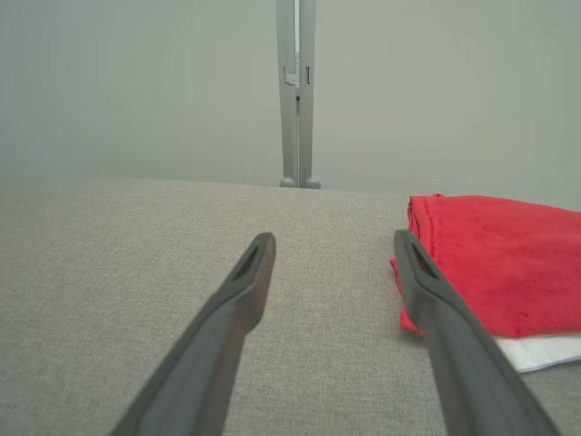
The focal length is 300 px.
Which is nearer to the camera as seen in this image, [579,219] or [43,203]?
[579,219]

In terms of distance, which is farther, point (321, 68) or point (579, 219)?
point (321, 68)

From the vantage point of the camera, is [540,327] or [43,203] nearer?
[540,327]

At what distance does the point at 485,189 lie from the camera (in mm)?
706

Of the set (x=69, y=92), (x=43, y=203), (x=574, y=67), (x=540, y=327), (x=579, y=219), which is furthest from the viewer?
(x=69, y=92)

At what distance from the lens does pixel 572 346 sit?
0.620 feet

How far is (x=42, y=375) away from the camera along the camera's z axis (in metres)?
0.21

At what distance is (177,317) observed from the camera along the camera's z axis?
246 millimetres

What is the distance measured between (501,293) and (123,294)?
0.31 m

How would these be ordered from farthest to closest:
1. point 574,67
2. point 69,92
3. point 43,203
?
1. point 69,92
2. point 574,67
3. point 43,203

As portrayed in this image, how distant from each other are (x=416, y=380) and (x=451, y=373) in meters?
0.17

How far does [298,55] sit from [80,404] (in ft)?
2.15

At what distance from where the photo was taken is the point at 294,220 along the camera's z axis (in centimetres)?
36.5

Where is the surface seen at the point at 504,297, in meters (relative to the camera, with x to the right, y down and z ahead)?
(0.162, 0.061, 0.210)

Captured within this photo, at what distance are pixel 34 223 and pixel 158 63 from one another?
1.544 feet

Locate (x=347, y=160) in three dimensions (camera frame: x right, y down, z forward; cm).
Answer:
(14.3, -14.4, 73.9)

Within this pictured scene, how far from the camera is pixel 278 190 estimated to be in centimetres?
45.4

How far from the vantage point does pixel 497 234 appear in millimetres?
245

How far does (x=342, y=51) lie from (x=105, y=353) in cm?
64.1

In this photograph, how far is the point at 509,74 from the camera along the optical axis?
576 millimetres

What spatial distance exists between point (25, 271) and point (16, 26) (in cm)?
71.6

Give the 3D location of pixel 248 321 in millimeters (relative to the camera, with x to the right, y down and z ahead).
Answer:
(-11, 29, 86)

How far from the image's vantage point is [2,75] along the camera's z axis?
761mm
